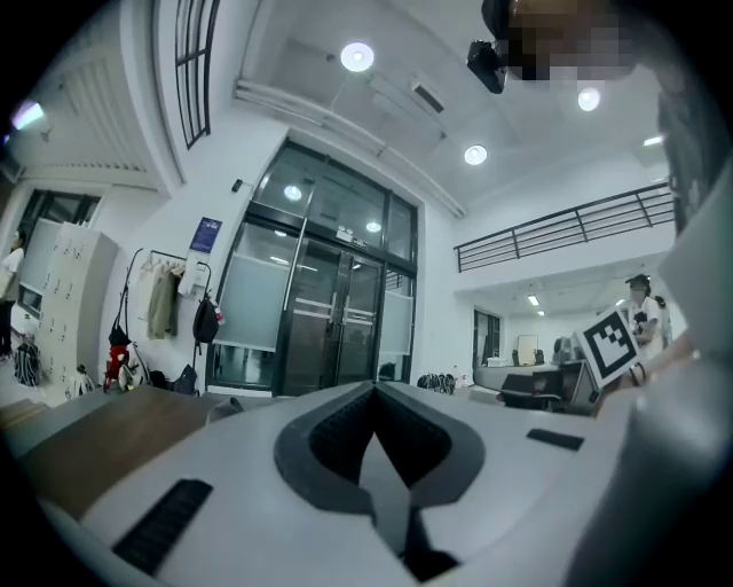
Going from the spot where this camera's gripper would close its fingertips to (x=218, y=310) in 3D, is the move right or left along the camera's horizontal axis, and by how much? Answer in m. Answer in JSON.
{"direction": "left", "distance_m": 1.589}

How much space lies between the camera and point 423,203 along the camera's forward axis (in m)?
4.046

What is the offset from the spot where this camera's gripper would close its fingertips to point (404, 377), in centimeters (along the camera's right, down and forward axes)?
(72.7, 166.6, 329.6)

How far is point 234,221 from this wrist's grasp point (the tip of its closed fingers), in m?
2.619

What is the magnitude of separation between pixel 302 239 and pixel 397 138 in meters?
3.201

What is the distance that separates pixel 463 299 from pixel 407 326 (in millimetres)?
1934

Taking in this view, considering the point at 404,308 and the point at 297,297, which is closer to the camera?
the point at 297,297

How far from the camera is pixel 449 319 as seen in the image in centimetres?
384.0

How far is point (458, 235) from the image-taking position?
14.691ft

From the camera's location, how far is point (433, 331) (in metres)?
3.481

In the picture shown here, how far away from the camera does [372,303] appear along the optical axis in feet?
10.335

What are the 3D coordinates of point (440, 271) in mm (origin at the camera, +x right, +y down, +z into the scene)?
(1663, -585, 3902)

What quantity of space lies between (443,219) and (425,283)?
2.237 meters

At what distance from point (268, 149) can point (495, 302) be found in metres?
7.151

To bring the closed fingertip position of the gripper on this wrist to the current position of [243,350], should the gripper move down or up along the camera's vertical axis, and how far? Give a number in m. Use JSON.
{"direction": "down", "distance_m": 0.688}

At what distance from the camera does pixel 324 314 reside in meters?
2.640

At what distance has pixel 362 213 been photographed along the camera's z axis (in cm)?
338.8

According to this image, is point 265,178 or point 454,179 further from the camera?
point 454,179

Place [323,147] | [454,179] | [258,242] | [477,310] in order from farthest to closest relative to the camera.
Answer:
[477,310], [454,179], [323,147], [258,242]

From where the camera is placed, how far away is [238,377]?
6.284 ft

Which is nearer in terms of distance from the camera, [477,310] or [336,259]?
[336,259]

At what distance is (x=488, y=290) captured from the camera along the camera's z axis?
3820 millimetres

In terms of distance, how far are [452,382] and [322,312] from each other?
8.909 feet

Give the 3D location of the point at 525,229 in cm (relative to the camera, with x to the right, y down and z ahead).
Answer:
(347.6, -148.2, 297.3)

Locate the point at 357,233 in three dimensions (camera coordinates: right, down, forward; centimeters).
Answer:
(-23.1, -121.8, 325.3)

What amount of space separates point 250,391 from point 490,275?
4.909m

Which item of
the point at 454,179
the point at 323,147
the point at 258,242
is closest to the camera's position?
the point at 258,242
